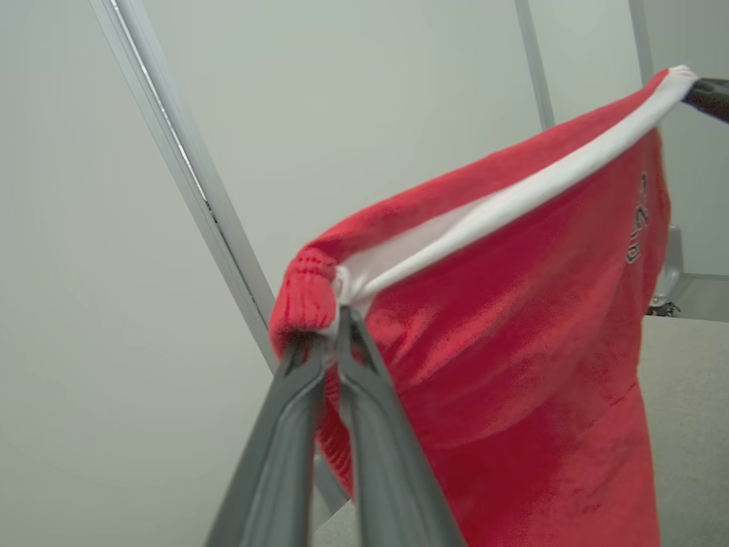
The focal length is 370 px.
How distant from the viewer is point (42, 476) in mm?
483

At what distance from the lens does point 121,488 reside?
54.6 centimetres

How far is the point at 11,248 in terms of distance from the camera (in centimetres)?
46.8

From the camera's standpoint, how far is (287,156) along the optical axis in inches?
28.10

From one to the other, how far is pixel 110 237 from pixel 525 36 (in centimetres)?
122.6

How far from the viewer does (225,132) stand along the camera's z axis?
0.641 meters

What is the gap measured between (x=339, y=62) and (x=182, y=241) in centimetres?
48.2

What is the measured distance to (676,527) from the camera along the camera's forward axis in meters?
0.335

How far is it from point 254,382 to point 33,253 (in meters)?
0.398

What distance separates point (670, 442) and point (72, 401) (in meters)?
0.783

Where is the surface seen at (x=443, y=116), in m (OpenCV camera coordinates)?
(0.192, -0.388, 0.950)

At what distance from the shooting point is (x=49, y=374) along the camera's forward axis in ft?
1.621

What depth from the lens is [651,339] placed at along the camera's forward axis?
0.614 meters

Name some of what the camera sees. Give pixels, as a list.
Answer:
- garment (520, 342)

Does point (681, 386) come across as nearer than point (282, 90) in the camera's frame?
Yes

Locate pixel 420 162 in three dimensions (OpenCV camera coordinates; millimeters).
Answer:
(131, -266, 911)

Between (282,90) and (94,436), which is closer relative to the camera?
(94,436)

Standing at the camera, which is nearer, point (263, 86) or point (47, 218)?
point (47, 218)
